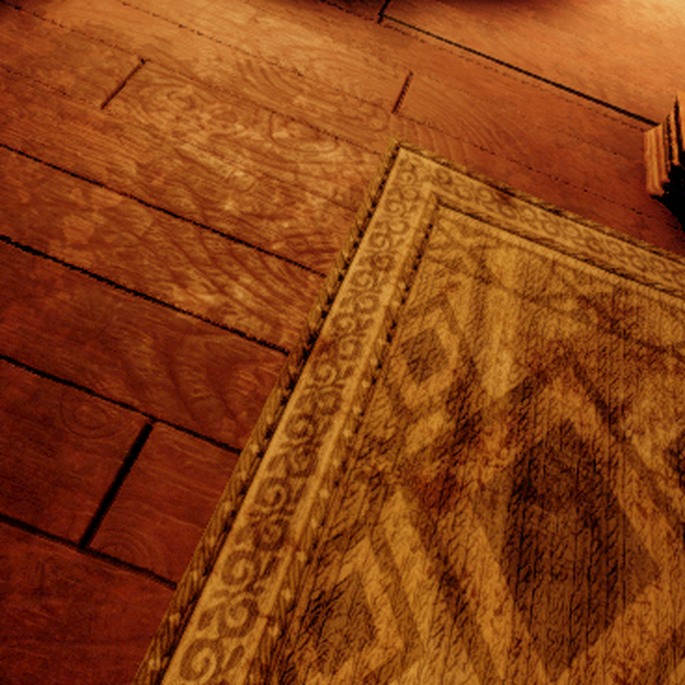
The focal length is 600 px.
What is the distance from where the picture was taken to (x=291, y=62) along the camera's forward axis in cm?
187

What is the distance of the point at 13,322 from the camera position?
1.25m

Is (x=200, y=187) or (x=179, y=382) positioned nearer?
(x=179, y=382)

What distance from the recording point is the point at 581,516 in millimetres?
1300

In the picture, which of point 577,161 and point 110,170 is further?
point 577,161

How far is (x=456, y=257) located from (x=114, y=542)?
1.02 m

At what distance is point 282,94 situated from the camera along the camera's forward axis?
179 cm

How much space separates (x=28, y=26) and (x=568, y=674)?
6.87 feet

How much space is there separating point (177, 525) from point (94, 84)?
123 centimetres

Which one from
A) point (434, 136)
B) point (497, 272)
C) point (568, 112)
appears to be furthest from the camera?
point (568, 112)

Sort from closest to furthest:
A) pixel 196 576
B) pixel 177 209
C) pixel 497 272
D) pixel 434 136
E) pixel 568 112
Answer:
pixel 196 576, pixel 177 209, pixel 497 272, pixel 434 136, pixel 568 112

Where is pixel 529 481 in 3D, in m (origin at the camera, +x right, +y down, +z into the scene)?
(0.40, 0.28, 1.31)

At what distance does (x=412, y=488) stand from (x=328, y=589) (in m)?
0.25

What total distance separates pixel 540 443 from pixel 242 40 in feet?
5.06

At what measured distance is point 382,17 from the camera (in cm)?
214

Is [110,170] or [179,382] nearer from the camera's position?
[179,382]

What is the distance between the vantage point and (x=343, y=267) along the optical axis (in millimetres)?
1485

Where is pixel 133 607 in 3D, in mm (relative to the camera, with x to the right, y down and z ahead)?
(-345, 428, 1069)

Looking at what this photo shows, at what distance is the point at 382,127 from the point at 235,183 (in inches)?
21.6

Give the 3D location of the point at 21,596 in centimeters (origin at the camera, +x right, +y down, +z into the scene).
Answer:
(-52, 40, 104)

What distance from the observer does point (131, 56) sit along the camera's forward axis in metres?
1.71

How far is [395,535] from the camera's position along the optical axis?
119cm

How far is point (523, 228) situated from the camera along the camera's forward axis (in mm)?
1696
